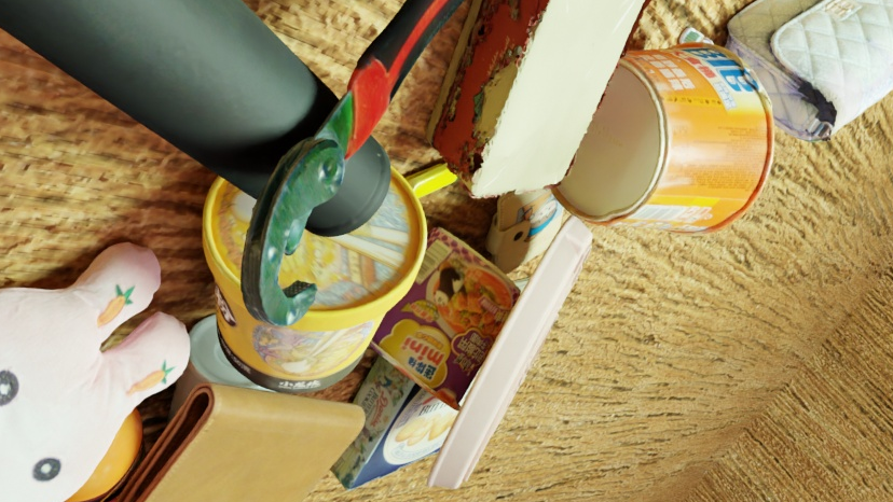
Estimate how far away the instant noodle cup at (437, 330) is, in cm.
72.5
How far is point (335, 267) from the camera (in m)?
0.507
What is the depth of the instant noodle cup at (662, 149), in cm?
72.6
